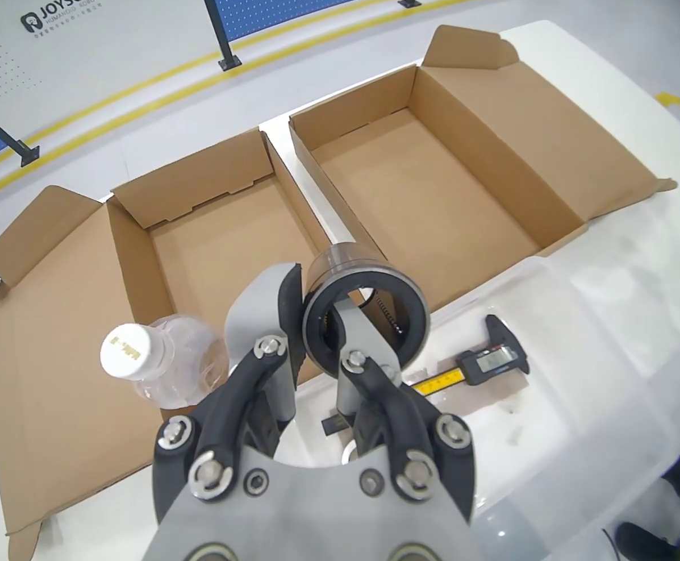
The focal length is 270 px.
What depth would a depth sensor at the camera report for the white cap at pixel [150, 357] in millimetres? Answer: 137
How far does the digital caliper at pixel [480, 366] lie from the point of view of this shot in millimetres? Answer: 293
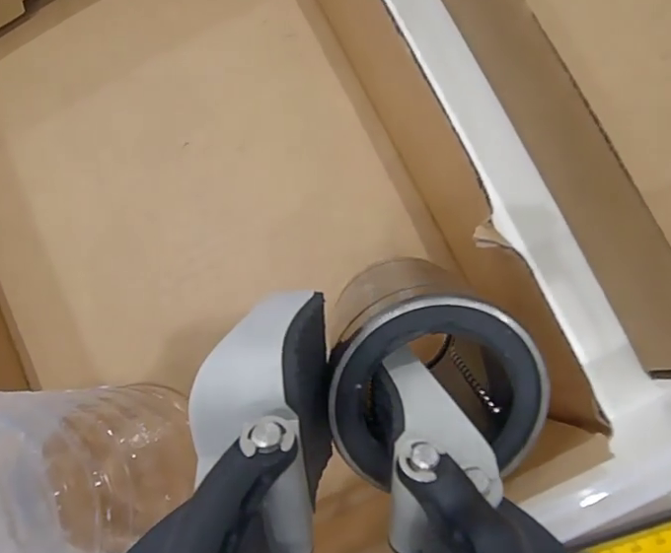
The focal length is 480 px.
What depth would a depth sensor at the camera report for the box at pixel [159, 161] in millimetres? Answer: 234
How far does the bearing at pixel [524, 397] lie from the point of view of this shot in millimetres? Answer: 117
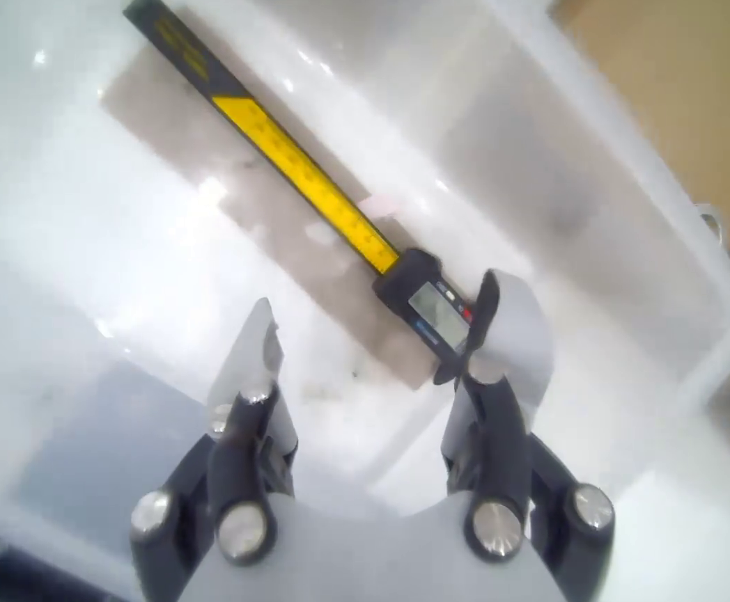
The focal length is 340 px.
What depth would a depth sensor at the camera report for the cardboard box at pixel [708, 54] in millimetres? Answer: 178
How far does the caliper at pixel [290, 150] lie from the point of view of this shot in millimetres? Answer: 155
